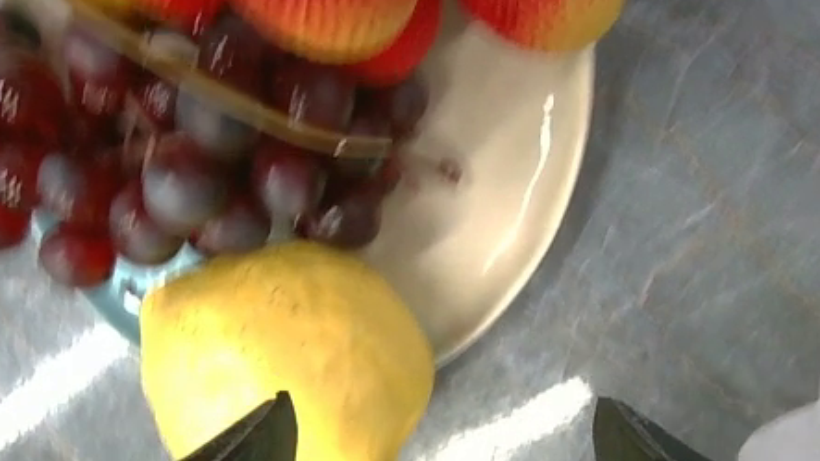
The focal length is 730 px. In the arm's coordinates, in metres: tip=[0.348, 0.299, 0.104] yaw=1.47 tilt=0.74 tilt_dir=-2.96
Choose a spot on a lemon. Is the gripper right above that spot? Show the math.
Lemon: at (295, 317)
Spot straight below the gripper: (516, 338)
Offset right in the image ≈ -0.044 m
Offset up in the image ≈ 0.017 m
Image right, in the arm's axes = (cos(yaw), sin(yaw)) = (cos(1.47), sin(1.47)) = (0.101, 0.995)
Image up, in the arm's axes = (-sin(yaw), cos(yaw)) = (-0.995, 0.101)
Move = offset right · image right + offset up · image up = -0.044 · (0.101, 0.995) + 0.017 · (-0.995, 0.101) = (-0.021, -0.042) m
New position = tip + move = (0.348, 0.299) + (-0.021, -0.042) = (0.327, 0.257) m
Distance to move = √((-0.021)² + (-0.042)²) = 0.047 m
Lined up (within 0.02 m)? 0.047 ≥ 0.02, so no
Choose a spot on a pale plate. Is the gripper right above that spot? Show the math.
Pale plate: at (459, 250)
Spot straight below the gripper: (516, 338)
Offset right in the image ≈ -0.016 m
Offset up in the image ≈ 0.030 m
Image right, in the arm's axes = (cos(yaw), sin(yaw)) = (cos(1.47), sin(1.47)) = (0.101, 0.995)
Image up, in the arm's axes = (-sin(yaw), cos(yaw)) = (-0.995, 0.101)
Move = offset right · image right + offset up · image up = -0.016 · (0.101, 0.995) + 0.030 · (-0.995, 0.101) = (-0.031, -0.013) m
New position = tip + move = (0.348, 0.299) + (-0.031, -0.013) = (0.317, 0.286) m
Distance to move = √((-0.031)² + (-0.013)²) = 0.034 m
Lined up (within 0.02 m)? 0.034 ≥ 0.02, so no
